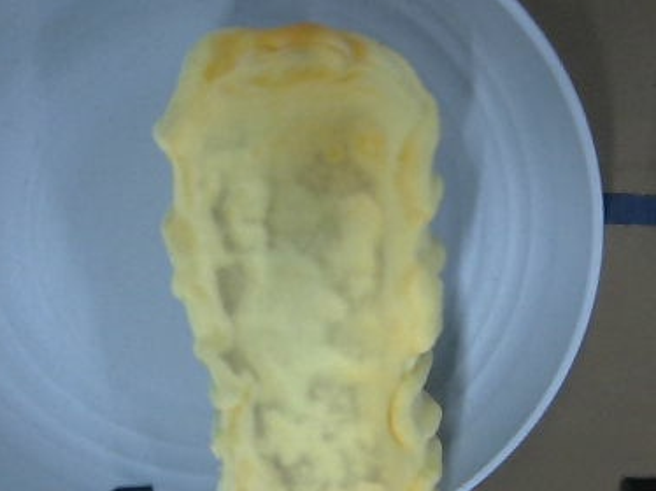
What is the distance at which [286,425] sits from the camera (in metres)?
0.212

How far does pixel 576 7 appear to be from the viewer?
222mm

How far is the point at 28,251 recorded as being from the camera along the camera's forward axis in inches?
9.32

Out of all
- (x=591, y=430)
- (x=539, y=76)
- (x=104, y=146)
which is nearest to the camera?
(x=539, y=76)

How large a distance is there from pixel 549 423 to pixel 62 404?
0.520 ft

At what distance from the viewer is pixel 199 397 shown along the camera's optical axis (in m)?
0.259

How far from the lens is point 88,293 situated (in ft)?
0.798

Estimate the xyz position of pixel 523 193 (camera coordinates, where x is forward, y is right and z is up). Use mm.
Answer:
(228, 55, 15)

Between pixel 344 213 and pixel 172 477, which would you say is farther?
pixel 172 477

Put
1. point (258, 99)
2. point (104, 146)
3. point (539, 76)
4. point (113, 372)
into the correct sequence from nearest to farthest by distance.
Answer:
1. point (258, 99)
2. point (539, 76)
3. point (104, 146)
4. point (113, 372)

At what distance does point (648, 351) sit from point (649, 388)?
1.4cm

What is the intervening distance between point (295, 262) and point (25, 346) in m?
0.102

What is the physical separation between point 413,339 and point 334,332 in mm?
21

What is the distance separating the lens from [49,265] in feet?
0.784

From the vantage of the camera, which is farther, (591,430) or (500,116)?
(591,430)

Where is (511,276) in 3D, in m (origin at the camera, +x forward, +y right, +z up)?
(0.240, 0.054, -0.009)

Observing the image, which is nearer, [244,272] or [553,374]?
[244,272]

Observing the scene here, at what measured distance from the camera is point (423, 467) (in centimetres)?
22.7

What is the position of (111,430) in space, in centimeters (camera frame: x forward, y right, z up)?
(25.9, -6.8, -5.8)

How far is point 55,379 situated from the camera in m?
0.251

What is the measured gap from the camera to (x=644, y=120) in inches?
9.32

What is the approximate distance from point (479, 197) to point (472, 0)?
60 mm

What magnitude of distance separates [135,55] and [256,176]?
5.7cm
